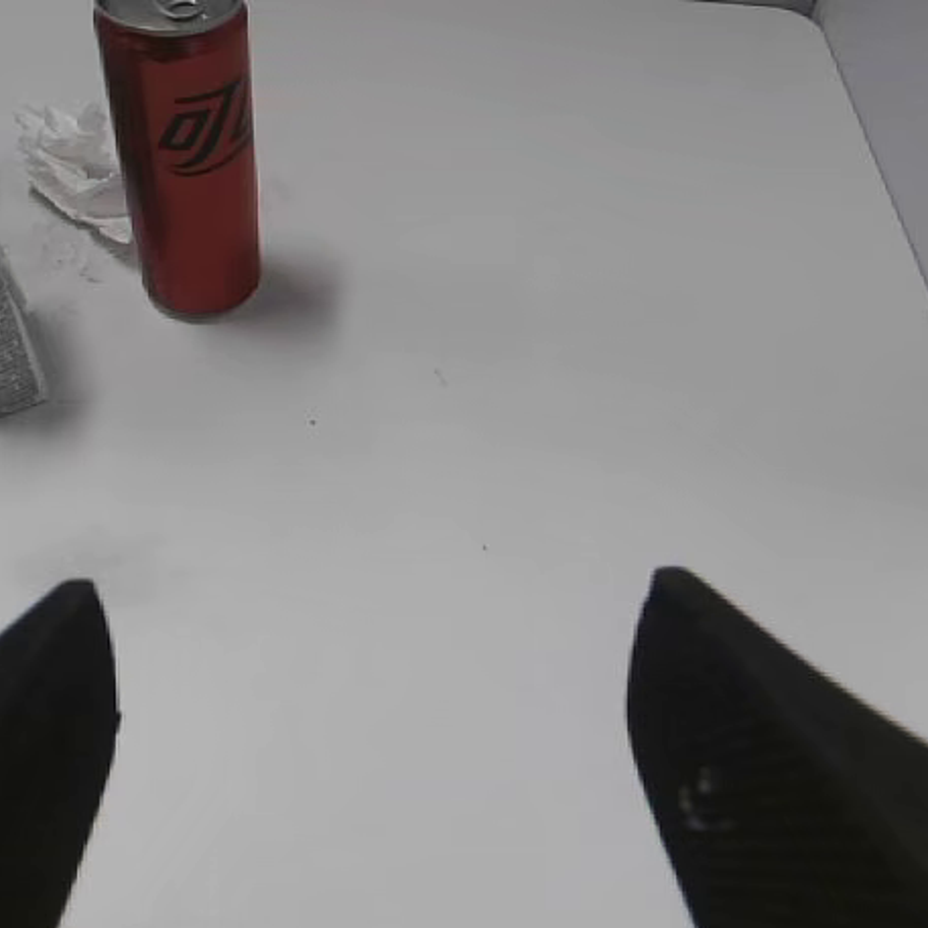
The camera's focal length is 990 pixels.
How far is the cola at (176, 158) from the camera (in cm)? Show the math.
Actual size ≈ 5.6 cm
Edge pixels: (121, 161), (255, 154)
Apparent size = √((255 - 121)² + (161 - 154)²) = 134 px
Depth = focal length · actual size / apparent size = 990 · 5.6 / 134 = 41.4 cm
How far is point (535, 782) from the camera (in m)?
0.346
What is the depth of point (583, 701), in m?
0.365
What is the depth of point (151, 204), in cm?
42.8
